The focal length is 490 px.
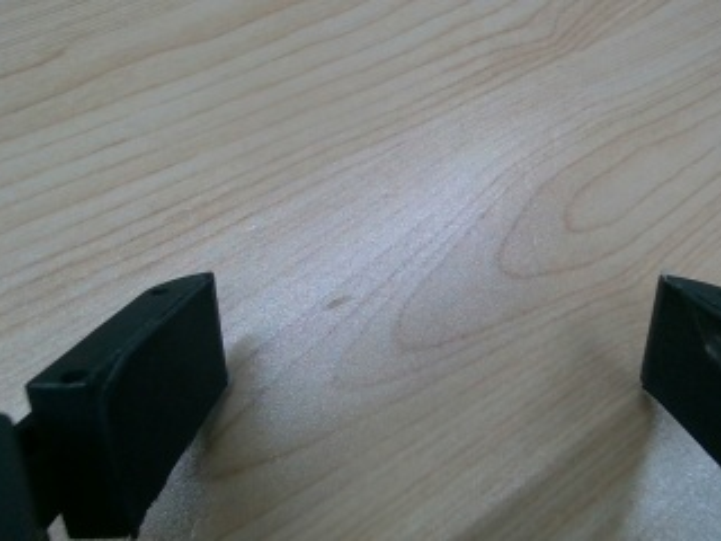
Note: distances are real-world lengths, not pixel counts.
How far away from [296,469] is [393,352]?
0.030m

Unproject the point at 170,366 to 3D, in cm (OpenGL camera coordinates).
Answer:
(-2.8, -1.4, -7.3)

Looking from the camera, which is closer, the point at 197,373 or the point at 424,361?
the point at 197,373

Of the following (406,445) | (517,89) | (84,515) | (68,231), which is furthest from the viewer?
(517,89)

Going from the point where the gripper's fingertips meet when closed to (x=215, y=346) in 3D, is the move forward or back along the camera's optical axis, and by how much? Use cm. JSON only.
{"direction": "back", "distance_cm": 2.7}

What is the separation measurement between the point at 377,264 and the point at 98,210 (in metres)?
0.069

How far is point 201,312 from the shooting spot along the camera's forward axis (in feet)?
0.270

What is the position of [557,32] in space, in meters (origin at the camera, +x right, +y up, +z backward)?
(0.062, 0.075, -0.151)

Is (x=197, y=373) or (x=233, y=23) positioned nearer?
(x=197, y=373)

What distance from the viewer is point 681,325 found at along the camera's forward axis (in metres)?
0.076

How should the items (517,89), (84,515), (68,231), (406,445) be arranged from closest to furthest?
1. (84,515)
2. (406,445)
3. (68,231)
4. (517,89)

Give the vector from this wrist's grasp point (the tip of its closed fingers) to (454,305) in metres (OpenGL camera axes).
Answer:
(0.005, 0.000, 0.006)

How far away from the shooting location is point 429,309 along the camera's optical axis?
0.107m

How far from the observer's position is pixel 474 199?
0.395 feet

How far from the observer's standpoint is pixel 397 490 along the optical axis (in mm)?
90

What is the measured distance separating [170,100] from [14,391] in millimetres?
82

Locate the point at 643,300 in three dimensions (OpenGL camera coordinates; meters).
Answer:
(0.064, -0.007, -0.106)

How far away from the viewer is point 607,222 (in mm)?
116

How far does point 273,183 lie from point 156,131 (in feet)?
0.120

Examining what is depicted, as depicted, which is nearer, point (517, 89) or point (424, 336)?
point (424, 336)

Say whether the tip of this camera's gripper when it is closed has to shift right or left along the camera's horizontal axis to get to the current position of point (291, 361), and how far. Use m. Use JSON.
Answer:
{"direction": "left", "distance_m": 0.030}

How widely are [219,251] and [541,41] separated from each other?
11.6 centimetres

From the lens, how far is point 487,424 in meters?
0.095

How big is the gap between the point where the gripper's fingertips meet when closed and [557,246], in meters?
0.034

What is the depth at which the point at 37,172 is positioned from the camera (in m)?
0.126

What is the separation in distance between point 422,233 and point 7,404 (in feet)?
0.305

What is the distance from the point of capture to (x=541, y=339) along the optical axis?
0.103m
